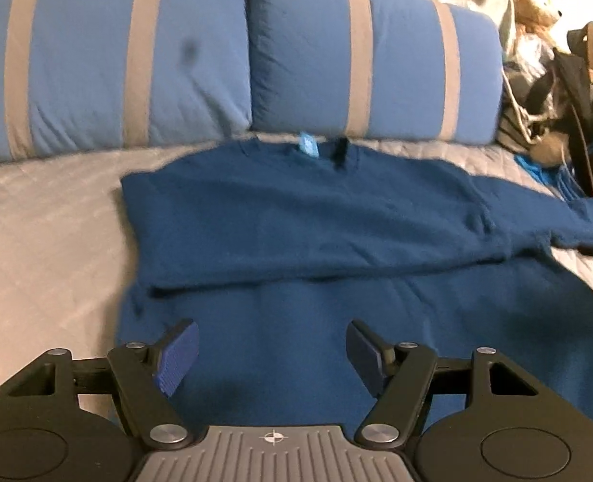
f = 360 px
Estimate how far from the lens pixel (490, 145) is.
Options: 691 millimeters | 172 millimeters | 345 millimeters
691 millimeters

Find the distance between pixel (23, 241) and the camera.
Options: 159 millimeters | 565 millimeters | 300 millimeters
300 millimeters

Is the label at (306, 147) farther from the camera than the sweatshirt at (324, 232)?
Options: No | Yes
Yes

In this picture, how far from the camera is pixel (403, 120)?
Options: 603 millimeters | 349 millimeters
603 millimeters

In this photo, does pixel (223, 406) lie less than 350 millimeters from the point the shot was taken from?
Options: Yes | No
Yes

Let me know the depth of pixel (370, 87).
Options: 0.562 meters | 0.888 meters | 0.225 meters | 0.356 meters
0.562 meters

